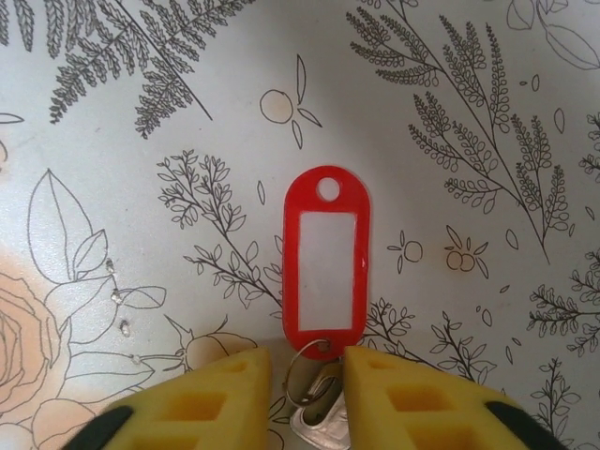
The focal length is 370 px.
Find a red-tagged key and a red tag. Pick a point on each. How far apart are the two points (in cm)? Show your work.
Red-tagged key: pixel (334, 219), depth ≈ 9.5 cm
Red tag: pixel (303, 199), depth ≈ 9.3 cm
Offset in the image plane ≈ 1.0 cm
Depth offset = 9.5 - 9.3 = 0.2 cm
Distance = √(offset in the image plane² + depth offset²) = √(1.0² + 0.2²) = 1.0 cm
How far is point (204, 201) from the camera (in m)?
0.089
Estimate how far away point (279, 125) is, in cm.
9.1
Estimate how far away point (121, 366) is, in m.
0.088
